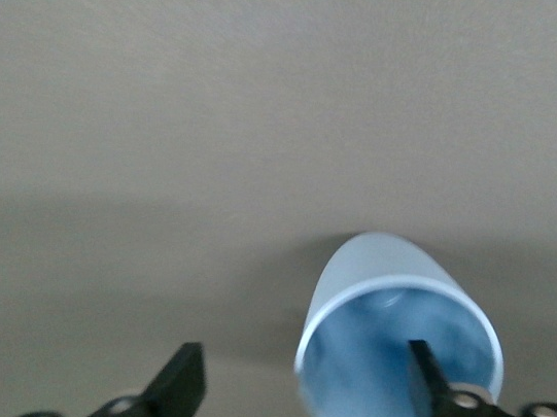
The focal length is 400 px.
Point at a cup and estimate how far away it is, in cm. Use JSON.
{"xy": [391, 309], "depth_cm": 21.7}
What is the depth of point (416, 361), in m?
0.135
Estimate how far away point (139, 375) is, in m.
0.262
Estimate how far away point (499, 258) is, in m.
0.244
